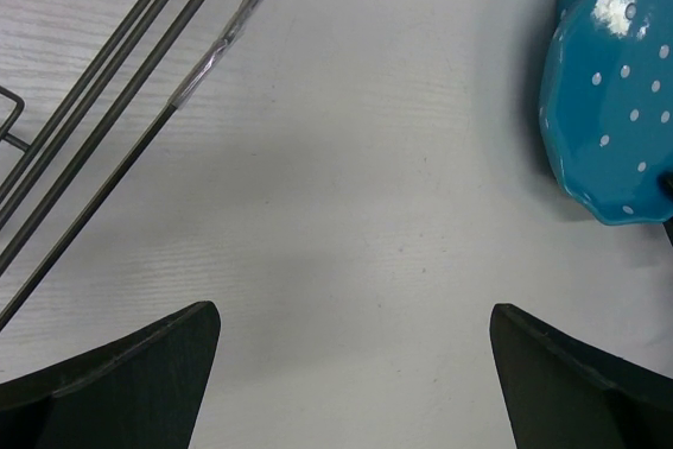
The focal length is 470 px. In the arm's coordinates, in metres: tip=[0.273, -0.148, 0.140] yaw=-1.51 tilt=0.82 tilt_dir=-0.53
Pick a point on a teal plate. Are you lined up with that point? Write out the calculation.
Teal plate: at (643, 96)
Spot straight below the gripper: (246, 243)
Error right in the image ≈ 0.269 m
Error up in the image ≈ 0.086 m
Image right, in the arm's axes = (cos(yaw), sin(yaw)) = (cos(-1.51), sin(-1.51)) = (0.061, -0.998)
Image up, in the arm's axes = (-sin(yaw), cos(yaw)) = (0.998, 0.061)
Move = error right × image right + error up × image up = 0.269 × (0.061, -0.998) + 0.086 × (0.998, 0.061) = (0.102, -0.263) m
Goal = tip + move = (0.273, -0.148) + (0.102, -0.263) = (0.375, -0.411) m
Distance to move = √(0.102² + (-0.263)²) = 0.282 m
Lined up (within 0.02 m)? 0.282 ≥ 0.02, so no
